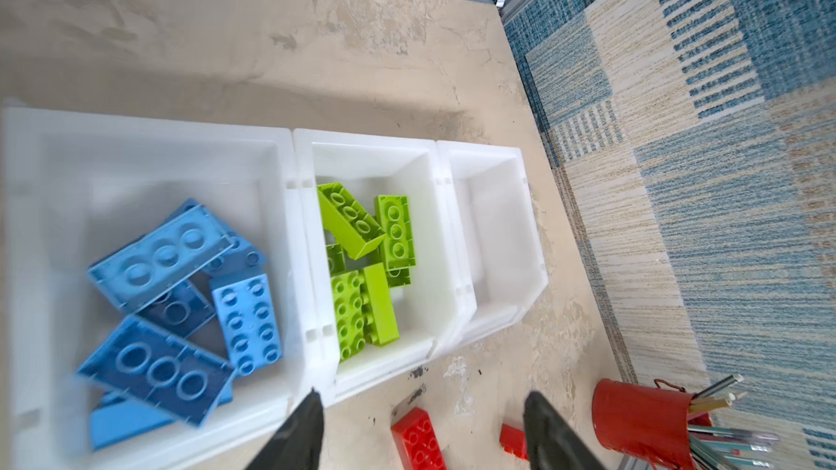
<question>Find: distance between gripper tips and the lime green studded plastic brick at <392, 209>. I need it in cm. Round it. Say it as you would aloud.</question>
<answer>Twenty-one centimetres</answer>
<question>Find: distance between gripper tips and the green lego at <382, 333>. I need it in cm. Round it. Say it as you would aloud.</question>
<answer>Eighteen centimetres</answer>
